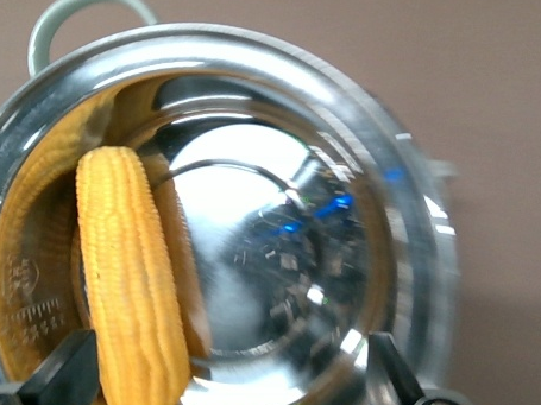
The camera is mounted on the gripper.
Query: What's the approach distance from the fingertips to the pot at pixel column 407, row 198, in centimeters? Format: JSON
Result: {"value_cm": 4.5}
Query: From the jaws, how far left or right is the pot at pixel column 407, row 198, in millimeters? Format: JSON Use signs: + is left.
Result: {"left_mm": -73}
